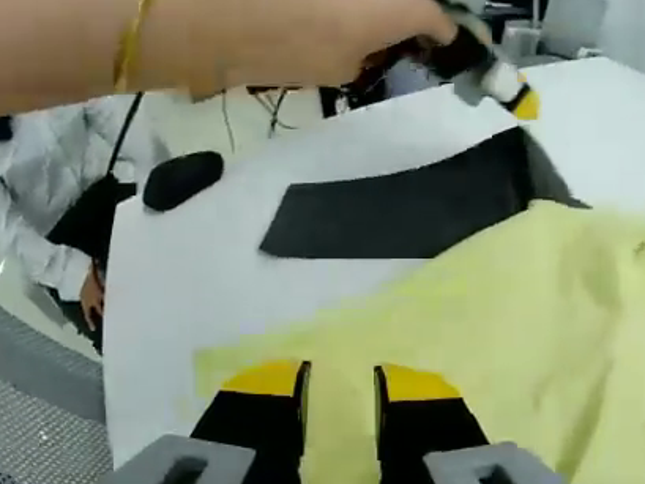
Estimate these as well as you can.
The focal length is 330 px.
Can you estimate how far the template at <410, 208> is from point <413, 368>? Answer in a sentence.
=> The 3D distance between point <413, 368> and the template at <410, 208> comes to 5.3 in.
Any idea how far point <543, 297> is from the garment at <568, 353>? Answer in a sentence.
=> In the real scene, point <543, 297> and the garment at <568, 353> are separated by 1.7 in, point to point.
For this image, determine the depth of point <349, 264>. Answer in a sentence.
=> The scene depth at point <349, 264> is 9.1 in.
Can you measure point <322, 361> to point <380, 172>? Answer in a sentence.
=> In the real scene, point <322, 361> and point <380, 172> are separated by 7.5 in, point to point.
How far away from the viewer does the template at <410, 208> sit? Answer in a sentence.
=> Along the camera's viewing axis, the template at <410, 208> is 10.1 in out.
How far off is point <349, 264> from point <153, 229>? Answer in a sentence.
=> A string stretched from point <153, 229> to point <349, 264> would measure 8.1 in.
